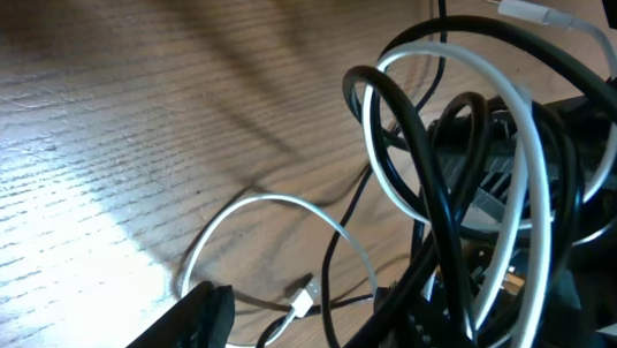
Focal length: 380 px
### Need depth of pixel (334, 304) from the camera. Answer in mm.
That's 299 millimetres.

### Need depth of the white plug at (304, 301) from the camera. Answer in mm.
That's 267 millimetres.

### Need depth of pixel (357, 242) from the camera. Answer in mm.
That's 285 millimetres.

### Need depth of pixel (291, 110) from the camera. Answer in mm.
That's 198 millimetres.

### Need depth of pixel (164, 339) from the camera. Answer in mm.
That's 65 millimetres.

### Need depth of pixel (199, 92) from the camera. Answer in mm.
That's 160 millimetres.

